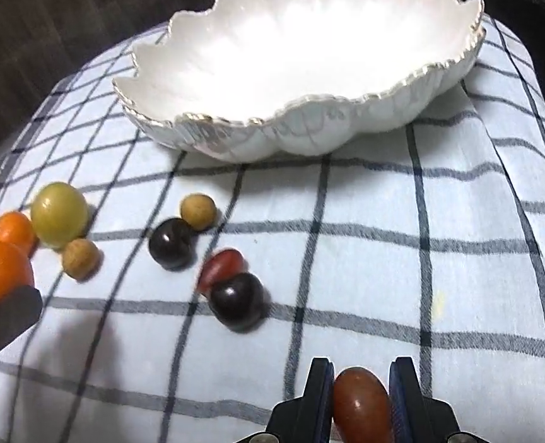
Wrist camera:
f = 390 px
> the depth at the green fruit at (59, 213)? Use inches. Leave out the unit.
10.0
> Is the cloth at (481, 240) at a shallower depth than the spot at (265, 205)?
Yes.
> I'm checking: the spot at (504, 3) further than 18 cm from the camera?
Yes.
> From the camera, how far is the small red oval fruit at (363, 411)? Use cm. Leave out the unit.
10.0
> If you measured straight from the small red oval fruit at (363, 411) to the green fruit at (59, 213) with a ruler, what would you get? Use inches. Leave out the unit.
9.8
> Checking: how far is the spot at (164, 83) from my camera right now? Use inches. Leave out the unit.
12.8
